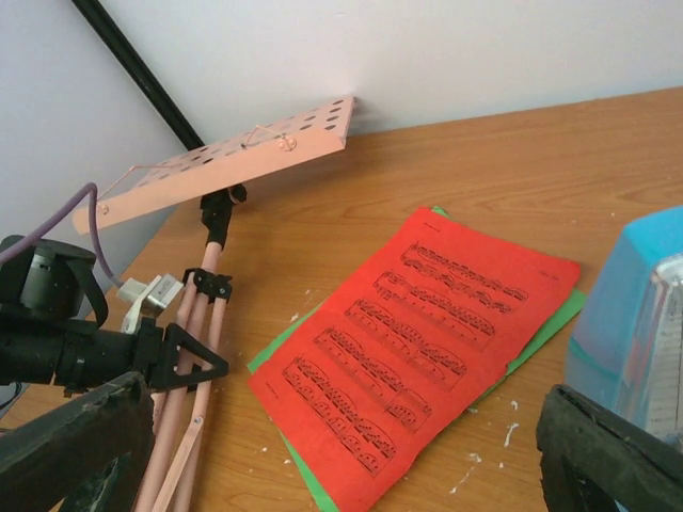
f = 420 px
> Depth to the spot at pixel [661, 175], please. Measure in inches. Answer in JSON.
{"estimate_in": 16.6}
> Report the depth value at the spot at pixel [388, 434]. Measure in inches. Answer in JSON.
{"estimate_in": 14.0}
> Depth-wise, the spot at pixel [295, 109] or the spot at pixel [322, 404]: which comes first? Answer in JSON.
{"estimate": "spot at pixel [322, 404]"}
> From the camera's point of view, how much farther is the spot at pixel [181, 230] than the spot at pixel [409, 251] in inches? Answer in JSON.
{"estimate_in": 10.7}
